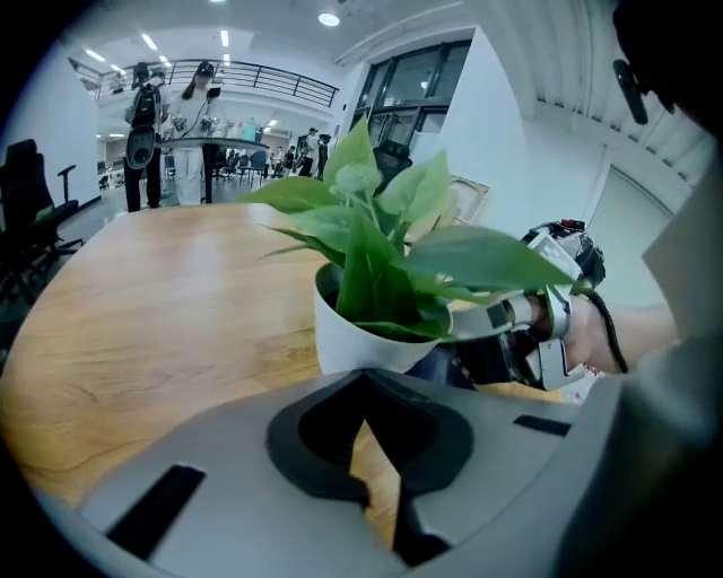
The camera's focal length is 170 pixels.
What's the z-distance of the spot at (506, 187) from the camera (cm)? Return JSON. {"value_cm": 163.6}
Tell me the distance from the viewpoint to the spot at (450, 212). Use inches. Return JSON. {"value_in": 84.3}
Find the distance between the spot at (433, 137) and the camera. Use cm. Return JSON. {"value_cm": 247.5}
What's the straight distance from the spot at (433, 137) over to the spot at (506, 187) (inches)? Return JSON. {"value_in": 73.1}
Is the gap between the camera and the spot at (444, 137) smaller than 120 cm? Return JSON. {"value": false}
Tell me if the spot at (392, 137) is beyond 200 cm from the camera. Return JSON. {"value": true}
